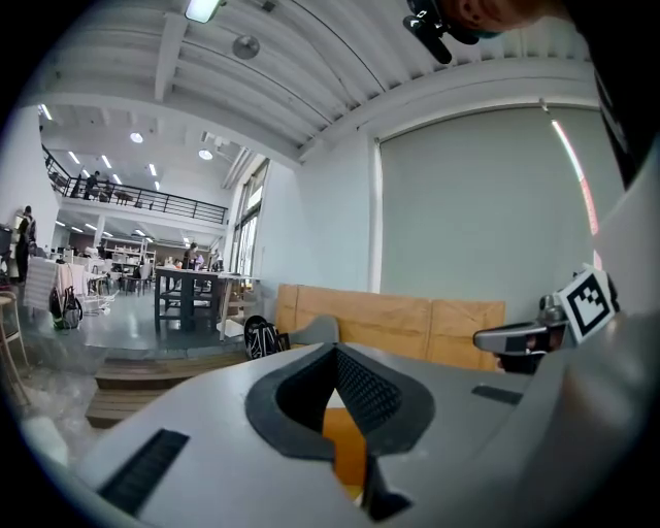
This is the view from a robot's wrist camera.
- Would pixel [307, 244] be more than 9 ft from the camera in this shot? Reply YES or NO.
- NO
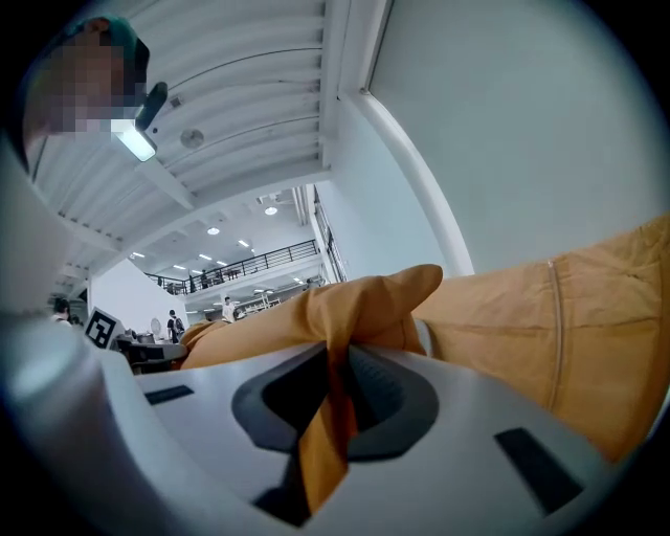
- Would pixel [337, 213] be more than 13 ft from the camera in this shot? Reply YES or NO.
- NO
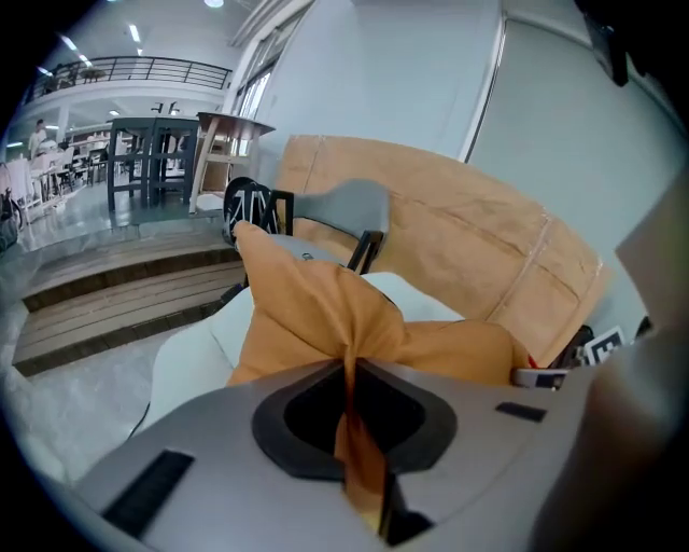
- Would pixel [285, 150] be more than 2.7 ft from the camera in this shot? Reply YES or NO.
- YES
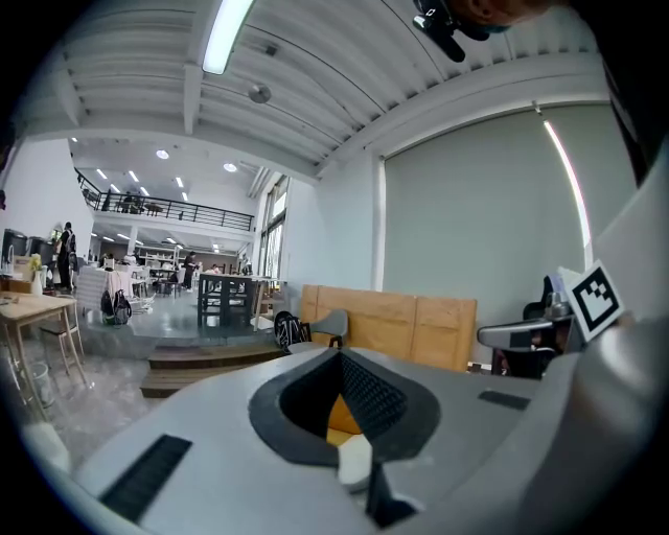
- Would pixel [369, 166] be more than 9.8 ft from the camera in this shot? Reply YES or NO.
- NO
